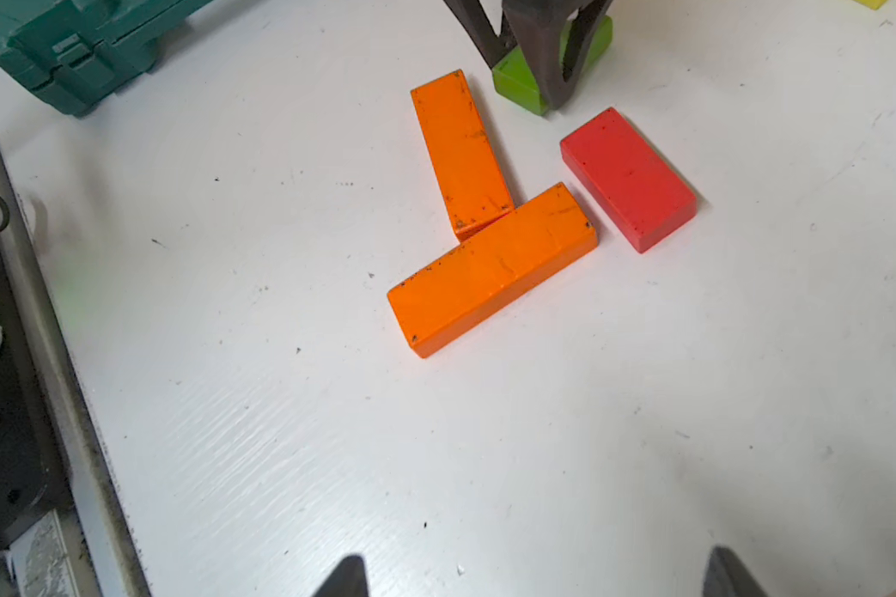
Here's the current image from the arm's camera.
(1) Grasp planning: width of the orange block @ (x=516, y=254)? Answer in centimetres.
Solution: 3.1 centimetres
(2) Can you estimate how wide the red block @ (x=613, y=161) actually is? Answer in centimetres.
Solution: 3.3 centimetres
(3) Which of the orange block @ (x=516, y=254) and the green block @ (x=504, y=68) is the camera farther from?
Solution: the green block
